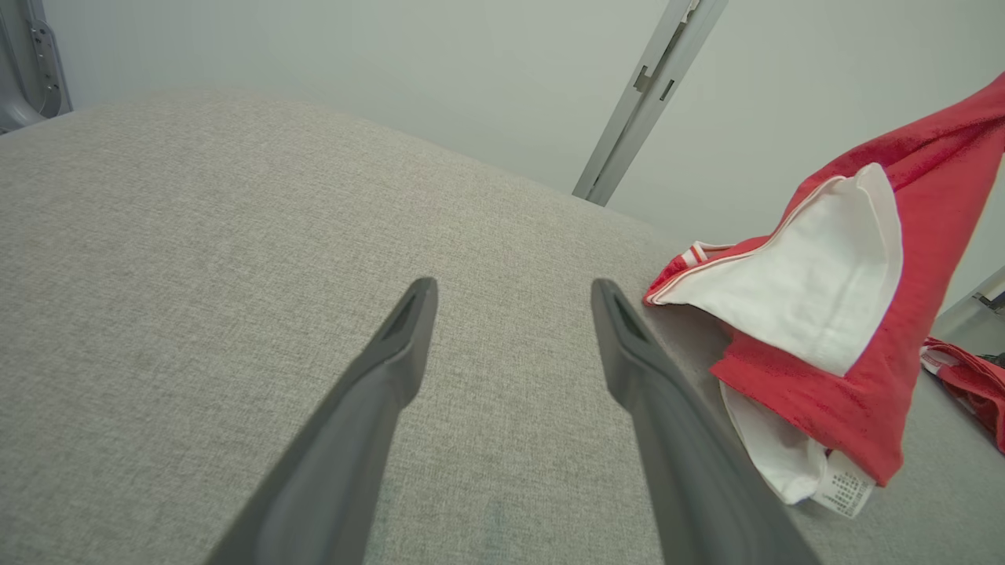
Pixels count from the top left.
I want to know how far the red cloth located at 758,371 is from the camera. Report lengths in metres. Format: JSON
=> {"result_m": 0.223}
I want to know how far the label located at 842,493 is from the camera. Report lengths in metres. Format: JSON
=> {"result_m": 0.195}
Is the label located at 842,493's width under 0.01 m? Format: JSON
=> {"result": false}
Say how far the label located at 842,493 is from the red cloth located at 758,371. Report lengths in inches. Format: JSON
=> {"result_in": 2.9}
